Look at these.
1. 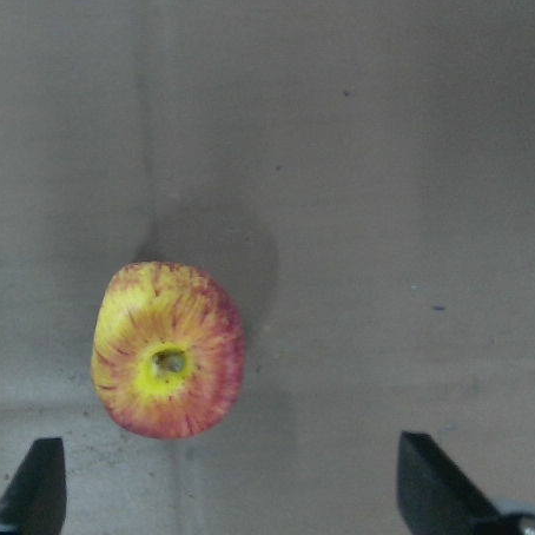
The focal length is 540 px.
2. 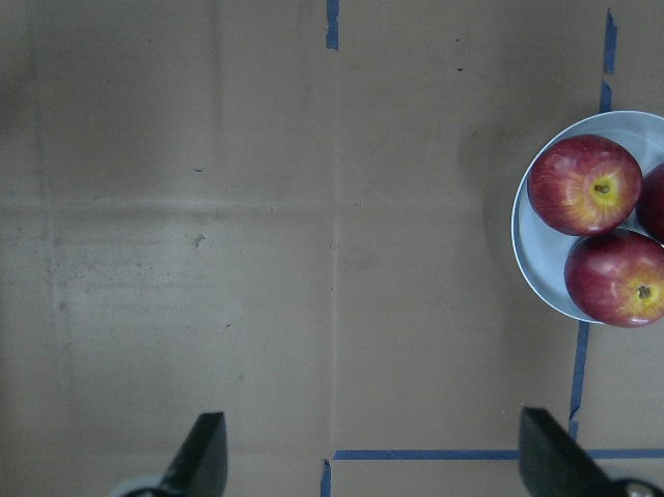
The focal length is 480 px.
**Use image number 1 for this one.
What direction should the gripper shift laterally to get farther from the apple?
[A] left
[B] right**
[B] right

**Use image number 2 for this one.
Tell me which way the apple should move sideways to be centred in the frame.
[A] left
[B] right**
[A] left

